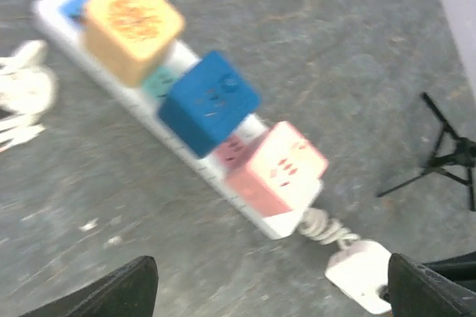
If a tool sweeps the plug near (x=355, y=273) leftward in the camera image, does the plug get closer to the blue cube near (x=210, y=101)?
=> yes
On the horizontal interval spanning the centers of the blue cube near (x=210, y=101) and the plug, which end, right or left, is the blue cube near (x=210, y=101) at?
=> left
If you spun the picture half a turn, which of the blue cube near (x=210, y=101) or the plug would sit higher in the frame?
=> the plug
Cropping away the upper part of the picture bit by bit, which of the plug or the blue cube near (x=210, y=101) is the last to remain?
=> the plug
